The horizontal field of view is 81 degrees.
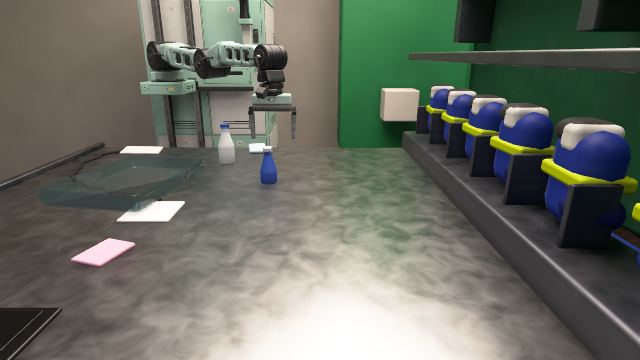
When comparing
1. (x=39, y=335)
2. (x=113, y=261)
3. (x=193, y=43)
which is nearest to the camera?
(x=39, y=335)

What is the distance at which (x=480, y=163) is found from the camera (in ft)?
3.136

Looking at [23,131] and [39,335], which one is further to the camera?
[23,131]

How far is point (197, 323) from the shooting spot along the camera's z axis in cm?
54.2

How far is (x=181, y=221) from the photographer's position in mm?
872

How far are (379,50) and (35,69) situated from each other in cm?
240.5

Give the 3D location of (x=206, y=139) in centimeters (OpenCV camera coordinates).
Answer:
(-55.4, -19.8, 182.5)

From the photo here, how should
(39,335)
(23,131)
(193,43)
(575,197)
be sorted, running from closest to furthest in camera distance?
(39,335) → (575,197) → (193,43) → (23,131)

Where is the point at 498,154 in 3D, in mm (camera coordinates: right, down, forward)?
(419, -60, 878)

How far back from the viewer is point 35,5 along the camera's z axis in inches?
98.95

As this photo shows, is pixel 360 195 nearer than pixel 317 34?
Yes

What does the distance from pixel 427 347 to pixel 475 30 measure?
4.642 ft

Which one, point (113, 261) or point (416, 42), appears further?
point (416, 42)

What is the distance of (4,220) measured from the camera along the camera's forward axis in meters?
0.874

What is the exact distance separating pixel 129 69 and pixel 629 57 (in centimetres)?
285.6

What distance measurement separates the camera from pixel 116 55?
2617mm

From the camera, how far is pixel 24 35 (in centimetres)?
257.3

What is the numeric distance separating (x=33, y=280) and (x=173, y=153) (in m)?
0.876

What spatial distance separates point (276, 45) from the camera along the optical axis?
1.053 metres

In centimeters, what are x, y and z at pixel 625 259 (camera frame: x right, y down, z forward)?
(47.5, 12.4, 58.1)

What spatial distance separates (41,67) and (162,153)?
6.281 feet

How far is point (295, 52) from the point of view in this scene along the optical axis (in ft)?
8.589

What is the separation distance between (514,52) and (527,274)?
1.429 feet
